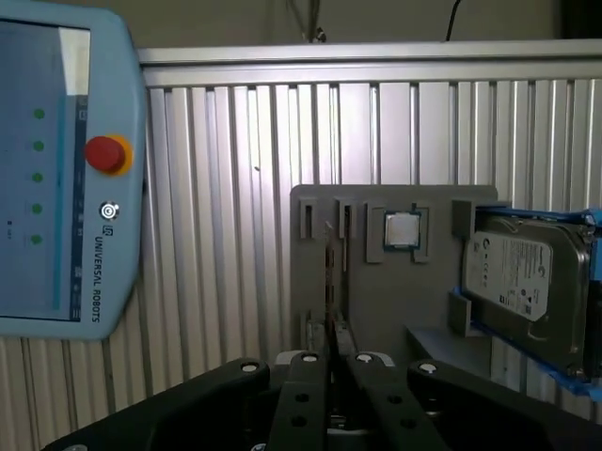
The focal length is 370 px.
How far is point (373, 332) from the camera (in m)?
0.37
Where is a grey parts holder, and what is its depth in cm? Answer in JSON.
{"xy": [391, 291], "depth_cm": 36.9}
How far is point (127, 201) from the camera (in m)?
0.33
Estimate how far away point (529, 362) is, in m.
0.39
